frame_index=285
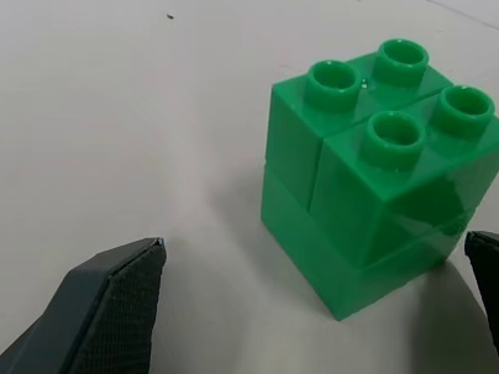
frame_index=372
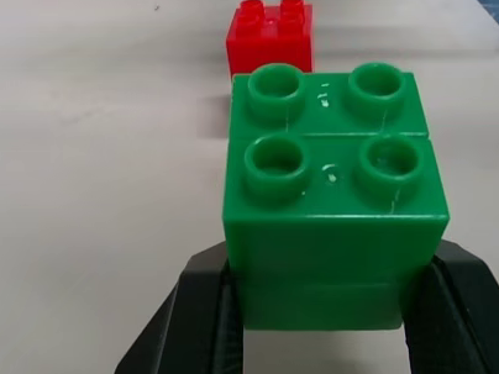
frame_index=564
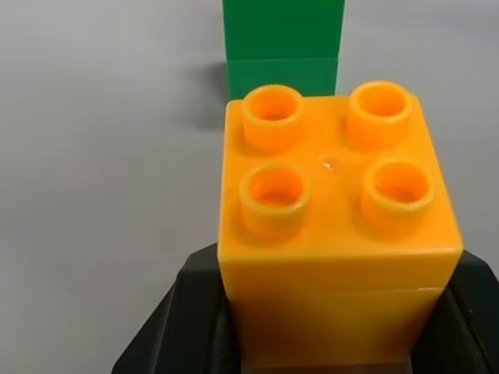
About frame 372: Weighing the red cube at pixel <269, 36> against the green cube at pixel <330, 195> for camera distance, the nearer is the green cube.
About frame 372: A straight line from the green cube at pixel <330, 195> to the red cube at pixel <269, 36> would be 0.12 m long.
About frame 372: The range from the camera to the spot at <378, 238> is 0.07 m.
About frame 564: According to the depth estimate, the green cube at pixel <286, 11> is 0.13 m from the camera.
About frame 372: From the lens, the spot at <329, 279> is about 0.08 m away.
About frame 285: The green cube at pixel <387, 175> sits 0.07 m from the camera.
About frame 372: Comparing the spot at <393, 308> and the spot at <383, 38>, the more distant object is the spot at <383, 38>.
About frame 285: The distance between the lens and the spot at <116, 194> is 0.12 m.
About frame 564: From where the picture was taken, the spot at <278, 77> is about 0.14 m away.
